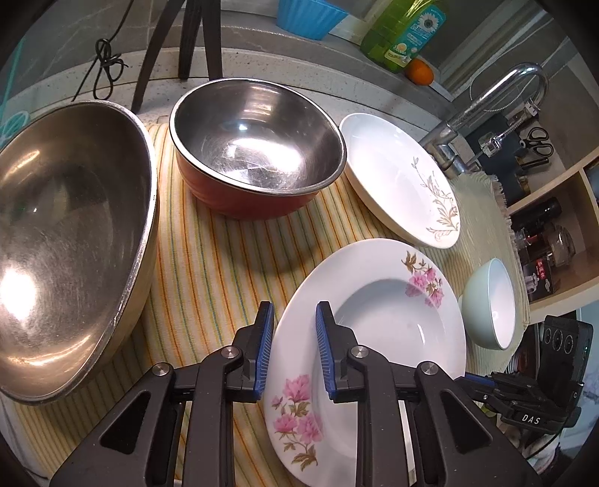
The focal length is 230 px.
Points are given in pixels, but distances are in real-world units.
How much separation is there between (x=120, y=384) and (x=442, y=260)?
31.4 centimetres

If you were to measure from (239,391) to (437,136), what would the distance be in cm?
40.7

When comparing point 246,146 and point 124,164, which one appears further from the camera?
point 246,146

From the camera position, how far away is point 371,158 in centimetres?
23.7

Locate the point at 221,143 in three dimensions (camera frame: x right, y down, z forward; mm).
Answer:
(-52, -75, 145)

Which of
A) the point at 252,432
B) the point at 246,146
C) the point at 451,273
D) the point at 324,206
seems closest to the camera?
the point at 252,432

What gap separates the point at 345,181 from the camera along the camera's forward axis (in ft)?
0.68

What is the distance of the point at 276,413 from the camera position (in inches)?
3.73

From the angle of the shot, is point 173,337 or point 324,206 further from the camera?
point 324,206

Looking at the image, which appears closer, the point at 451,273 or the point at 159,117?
the point at 159,117

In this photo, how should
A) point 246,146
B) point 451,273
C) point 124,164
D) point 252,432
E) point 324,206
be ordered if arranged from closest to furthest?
point 124,164
point 252,432
point 246,146
point 324,206
point 451,273

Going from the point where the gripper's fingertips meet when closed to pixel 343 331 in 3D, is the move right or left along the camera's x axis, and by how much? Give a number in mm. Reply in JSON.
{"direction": "right", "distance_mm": 21}

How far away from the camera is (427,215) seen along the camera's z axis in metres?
0.24

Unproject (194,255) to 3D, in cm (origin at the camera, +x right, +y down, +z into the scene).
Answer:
(-6.2, 0.4, 13.2)

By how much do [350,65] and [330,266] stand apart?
351mm

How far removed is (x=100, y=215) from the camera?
86 millimetres

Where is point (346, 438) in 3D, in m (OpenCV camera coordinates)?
(0.035, 0.128, 0.113)

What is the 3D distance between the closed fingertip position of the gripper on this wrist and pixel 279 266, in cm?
3.2

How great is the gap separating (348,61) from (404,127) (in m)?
0.20

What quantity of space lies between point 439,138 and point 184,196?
372 mm

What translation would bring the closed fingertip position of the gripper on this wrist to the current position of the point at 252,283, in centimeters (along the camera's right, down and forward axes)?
(-2.6, -1.3, 0.9)

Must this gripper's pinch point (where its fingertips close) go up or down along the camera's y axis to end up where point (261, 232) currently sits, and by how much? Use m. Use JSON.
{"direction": "up", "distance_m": 0.046}

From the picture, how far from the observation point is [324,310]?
0.11 metres

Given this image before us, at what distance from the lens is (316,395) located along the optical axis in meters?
0.12

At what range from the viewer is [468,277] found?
251 mm

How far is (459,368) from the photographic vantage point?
0.15m

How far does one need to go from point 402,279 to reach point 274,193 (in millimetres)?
117
